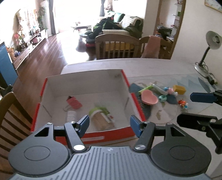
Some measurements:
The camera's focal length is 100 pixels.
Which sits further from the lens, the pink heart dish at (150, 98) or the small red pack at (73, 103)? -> the pink heart dish
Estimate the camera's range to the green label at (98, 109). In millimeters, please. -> 328 mm
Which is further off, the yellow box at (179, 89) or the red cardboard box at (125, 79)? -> the yellow box
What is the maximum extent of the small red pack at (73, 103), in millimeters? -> 61 mm
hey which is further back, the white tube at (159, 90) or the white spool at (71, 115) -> the white tube
